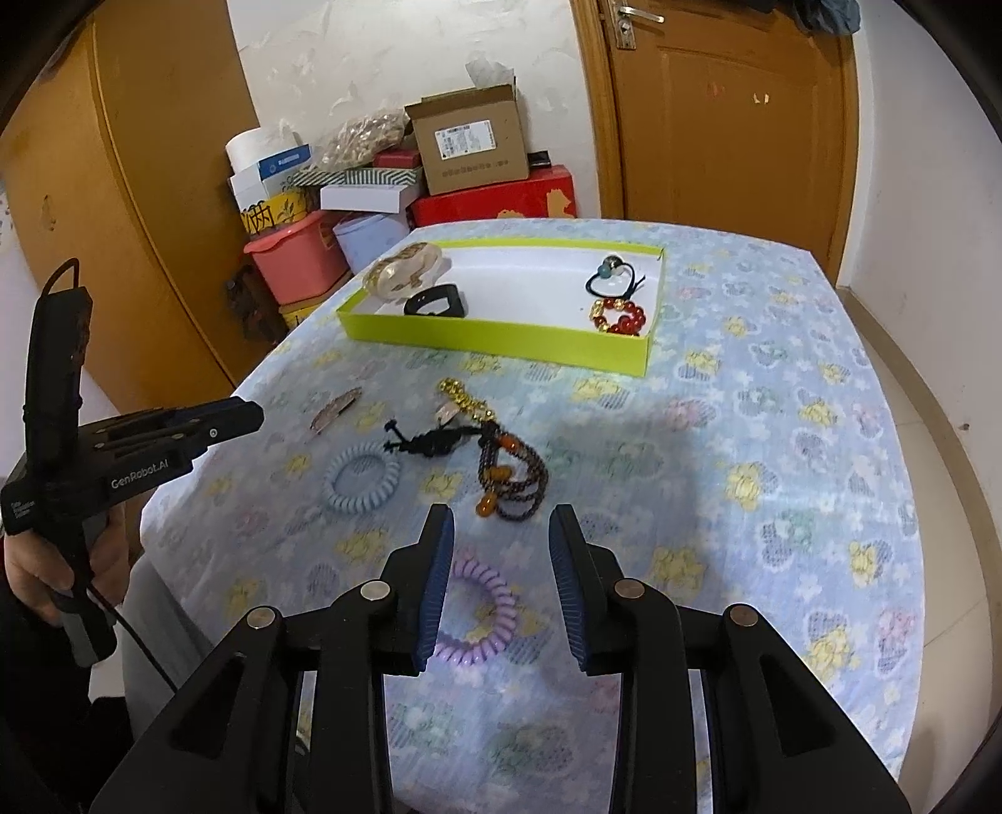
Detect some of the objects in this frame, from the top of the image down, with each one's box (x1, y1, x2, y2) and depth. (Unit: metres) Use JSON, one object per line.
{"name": "brown cardboard box", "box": [406, 85, 529, 195], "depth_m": 0.706}
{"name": "pink plastic container", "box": [244, 210, 348, 306], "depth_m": 0.812}
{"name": "yellow-green shallow box", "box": [338, 238, 666, 376], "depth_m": 0.363}
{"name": "red beaded bracelet", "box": [589, 297, 646, 336], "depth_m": 0.272}
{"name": "brown beaded bracelet", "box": [476, 421, 549, 522], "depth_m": 0.206}
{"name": "light blue spiral bracelet", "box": [324, 442, 401, 514], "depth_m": 0.218}
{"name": "purple spiral hair tie", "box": [434, 555, 518, 666], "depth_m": 0.149}

